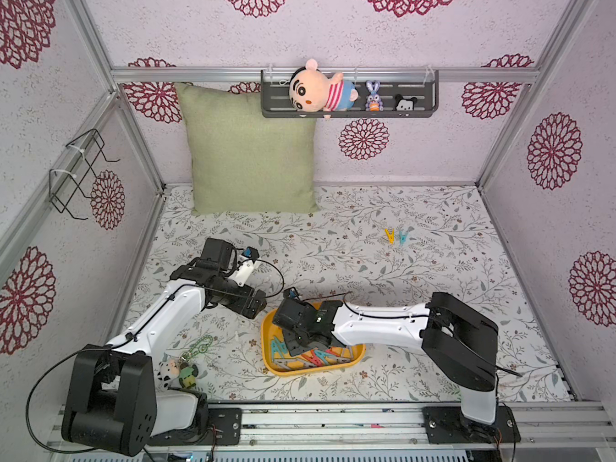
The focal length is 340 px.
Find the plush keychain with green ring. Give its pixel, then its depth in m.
(179, 367), 0.824 m
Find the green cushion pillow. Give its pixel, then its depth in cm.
(274, 155), 100.1 cm
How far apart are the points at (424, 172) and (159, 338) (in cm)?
107.4
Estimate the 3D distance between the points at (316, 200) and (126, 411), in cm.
87.9
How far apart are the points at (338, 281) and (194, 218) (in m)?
0.525
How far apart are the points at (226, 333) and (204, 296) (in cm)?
33.5
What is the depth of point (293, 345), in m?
0.777
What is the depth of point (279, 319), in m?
0.687
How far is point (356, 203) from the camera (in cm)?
119.1
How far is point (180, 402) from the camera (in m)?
0.601
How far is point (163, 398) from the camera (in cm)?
55.9
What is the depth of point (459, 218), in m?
1.143
